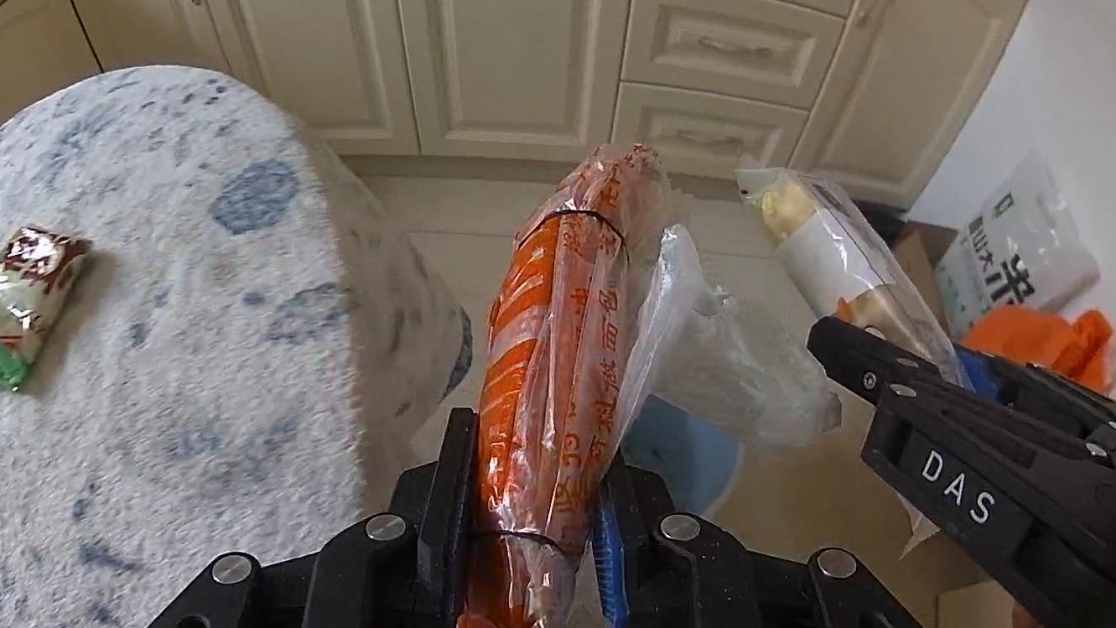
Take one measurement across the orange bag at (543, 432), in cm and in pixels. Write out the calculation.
Physical size ≈ 2.7 cm
Endpoints: (479, 420), (615, 446)
Size in pixels = sqrt((615 - 479)^2 + (446 - 420)^2) = 138 px
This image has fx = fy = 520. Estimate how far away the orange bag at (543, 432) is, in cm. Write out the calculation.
Depth = focal length * physical size / size in pixels = 520 * 2.7 / 138 = 10.2 cm
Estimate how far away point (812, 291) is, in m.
0.154
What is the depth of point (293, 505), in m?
0.114
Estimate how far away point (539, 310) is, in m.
0.115
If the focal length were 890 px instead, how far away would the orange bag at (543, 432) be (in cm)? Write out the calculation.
Depth = focal length * physical size / size in pixels = 890 * 2.7 / 138 = 17.4 cm
